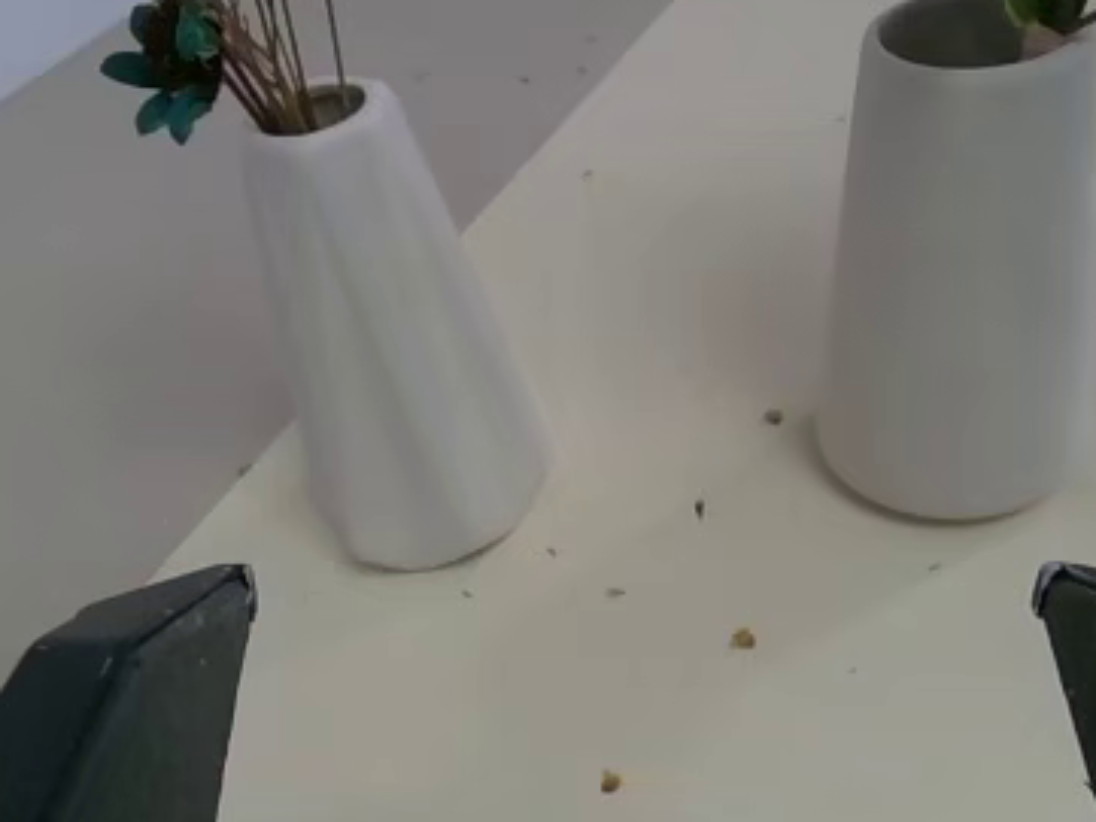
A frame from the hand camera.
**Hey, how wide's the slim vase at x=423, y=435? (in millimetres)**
62 mm

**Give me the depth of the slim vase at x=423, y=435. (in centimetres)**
35 cm

